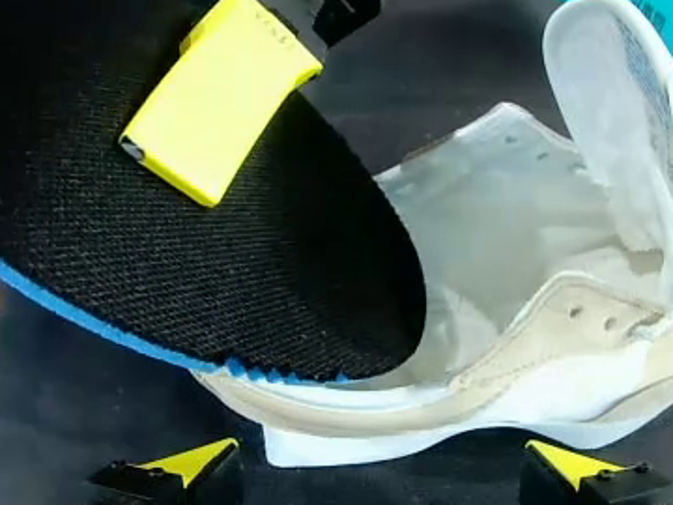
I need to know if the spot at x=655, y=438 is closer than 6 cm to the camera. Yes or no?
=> no
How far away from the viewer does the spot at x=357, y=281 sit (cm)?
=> 8.9 cm
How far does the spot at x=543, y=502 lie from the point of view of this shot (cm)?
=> 7.7 cm
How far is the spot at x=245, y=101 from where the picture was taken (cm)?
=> 6.9 cm
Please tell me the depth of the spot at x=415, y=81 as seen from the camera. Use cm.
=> 32.3 cm
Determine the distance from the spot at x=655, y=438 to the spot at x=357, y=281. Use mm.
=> 195 mm
